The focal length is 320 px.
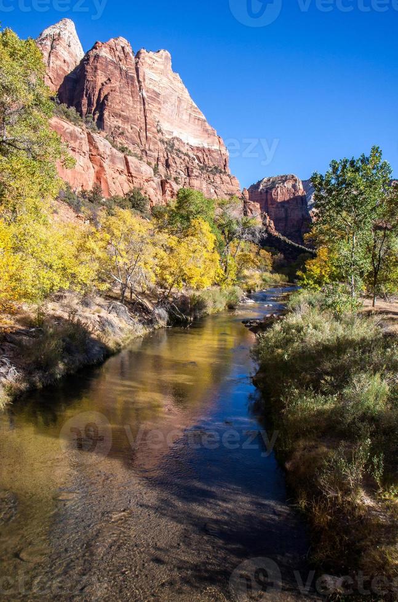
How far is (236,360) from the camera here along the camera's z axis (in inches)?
627

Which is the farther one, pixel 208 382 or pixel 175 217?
pixel 175 217

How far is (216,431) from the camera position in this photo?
904cm

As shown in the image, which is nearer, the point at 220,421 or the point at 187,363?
the point at 220,421

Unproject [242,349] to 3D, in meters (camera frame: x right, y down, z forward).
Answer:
(2.41, 2.70, 18.16)

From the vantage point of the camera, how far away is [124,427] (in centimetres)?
913

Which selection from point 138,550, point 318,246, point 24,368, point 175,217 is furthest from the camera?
point 175,217

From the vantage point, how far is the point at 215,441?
850cm

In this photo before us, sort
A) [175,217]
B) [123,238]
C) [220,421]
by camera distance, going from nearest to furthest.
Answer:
[220,421] < [123,238] < [175,217]

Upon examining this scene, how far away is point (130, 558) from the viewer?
481cm

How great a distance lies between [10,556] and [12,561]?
12 cm

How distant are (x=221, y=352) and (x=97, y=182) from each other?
61.4 m

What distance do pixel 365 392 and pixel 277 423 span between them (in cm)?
284

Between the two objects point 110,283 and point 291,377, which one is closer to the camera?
point 291,377

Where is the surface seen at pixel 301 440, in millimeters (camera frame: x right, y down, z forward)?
(2239, 3069, 7121)

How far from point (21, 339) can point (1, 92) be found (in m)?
9.17

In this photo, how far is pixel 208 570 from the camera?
4578 mm

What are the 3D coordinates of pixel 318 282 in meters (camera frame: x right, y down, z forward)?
(10.33, -1.56, 27.97)

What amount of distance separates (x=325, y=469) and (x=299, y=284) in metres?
20.2

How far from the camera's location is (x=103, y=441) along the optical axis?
8.27 m

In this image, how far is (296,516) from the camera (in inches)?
227

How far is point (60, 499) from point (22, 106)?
1413 cm

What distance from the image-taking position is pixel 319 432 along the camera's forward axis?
704 cm
